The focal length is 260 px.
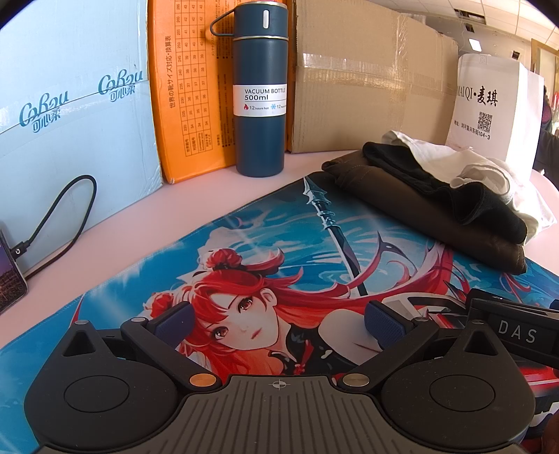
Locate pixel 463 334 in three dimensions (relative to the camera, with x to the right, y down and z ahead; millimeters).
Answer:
(62, 32, 69)

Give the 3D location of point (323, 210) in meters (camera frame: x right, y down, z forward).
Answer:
(0.043, -0.030, 0.258)

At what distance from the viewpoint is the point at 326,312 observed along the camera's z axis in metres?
0.158

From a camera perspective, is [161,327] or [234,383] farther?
[161,327]

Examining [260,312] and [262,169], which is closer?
[260,312]

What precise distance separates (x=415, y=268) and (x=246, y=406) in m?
0.182

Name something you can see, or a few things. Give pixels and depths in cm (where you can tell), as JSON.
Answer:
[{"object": "black cable", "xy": [49, 213]}, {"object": "blue vacuum bottle", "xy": [260, 91], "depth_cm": 26.1}, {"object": "orange box", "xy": [185, 87], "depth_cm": 25.9}, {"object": "printed desk mat", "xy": [266, 238], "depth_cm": 22.1}, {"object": "light blue box", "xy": [70, 105]}]

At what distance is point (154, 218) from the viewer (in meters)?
0.247

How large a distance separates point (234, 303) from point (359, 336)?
81mm

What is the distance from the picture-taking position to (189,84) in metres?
0.260

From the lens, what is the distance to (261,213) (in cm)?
25.2

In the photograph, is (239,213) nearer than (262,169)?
Yes

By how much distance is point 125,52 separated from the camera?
0.181 m

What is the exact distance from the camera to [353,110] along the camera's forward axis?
38.4 centimetres

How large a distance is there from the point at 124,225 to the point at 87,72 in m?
0.168

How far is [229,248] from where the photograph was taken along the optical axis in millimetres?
208

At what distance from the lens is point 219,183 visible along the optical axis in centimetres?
31.3

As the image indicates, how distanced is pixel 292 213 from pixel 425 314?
0.500 ft
